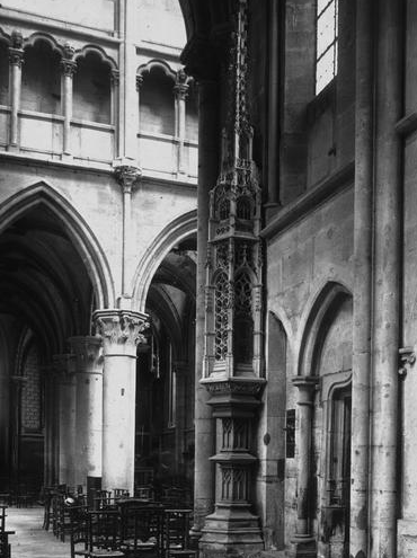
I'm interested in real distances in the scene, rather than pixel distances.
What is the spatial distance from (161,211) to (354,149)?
15.3 meters

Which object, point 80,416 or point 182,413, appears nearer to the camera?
point 80,416

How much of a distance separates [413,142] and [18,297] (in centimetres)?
2943

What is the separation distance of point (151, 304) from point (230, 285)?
2348 cm

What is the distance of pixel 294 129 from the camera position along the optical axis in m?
12.8

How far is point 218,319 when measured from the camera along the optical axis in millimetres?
12864

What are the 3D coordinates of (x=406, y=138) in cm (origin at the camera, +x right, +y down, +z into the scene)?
(174, -124, 883)

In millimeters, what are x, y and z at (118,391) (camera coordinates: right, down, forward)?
(-2138, 2689, 24061)

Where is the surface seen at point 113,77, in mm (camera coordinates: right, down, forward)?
(-2344, -4965, 24740)

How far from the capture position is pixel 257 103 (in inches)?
533

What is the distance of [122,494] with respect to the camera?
75.6 ft

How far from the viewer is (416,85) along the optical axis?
28.7 ft

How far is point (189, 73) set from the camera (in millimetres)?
14725

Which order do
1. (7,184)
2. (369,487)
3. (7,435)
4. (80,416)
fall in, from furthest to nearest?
(7,435)
(80,416)
(7,184)
(369,487)

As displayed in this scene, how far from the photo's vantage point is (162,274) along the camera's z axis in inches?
1292

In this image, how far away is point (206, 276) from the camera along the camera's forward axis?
522 inches

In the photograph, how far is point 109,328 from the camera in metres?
24.5

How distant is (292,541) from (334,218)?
381 cm

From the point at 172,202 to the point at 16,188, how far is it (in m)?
4.04

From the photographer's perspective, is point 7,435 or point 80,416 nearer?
point 80,416

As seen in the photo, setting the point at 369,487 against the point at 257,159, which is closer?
the point at 369,487

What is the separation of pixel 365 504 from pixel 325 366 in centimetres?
289

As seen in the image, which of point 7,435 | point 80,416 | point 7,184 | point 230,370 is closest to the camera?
point 230,370
